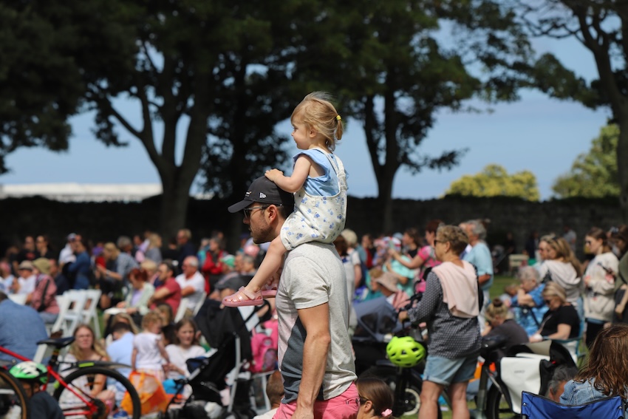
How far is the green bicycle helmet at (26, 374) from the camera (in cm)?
1293.2
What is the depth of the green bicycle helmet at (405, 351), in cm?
1241.3
